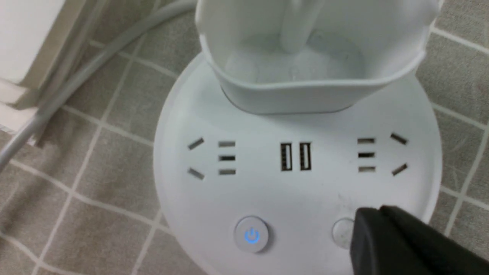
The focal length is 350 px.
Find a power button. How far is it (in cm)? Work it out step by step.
Location: (252, 229)
Opposite edges: (251, 216), (251, 252)
Span in the image = 252 - 216 = 36 px
Actual span ≈ 1.6 cm
Distance from the camera = focal length · actual span / span in the image = 350 · 1.6 / 36 = 15.6 cm
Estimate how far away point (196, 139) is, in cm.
16.0
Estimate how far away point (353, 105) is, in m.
0.159
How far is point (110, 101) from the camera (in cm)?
18.8
